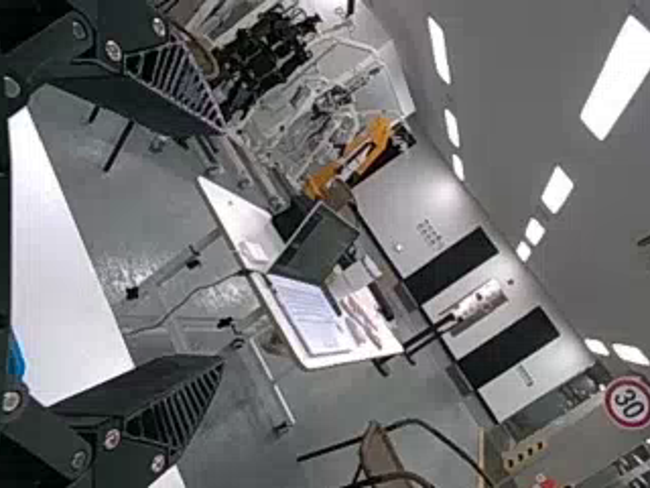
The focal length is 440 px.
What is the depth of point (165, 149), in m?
3.031
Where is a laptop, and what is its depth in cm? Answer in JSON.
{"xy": [323, 236], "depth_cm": 124.7}
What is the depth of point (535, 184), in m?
5.649
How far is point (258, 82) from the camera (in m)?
3.255
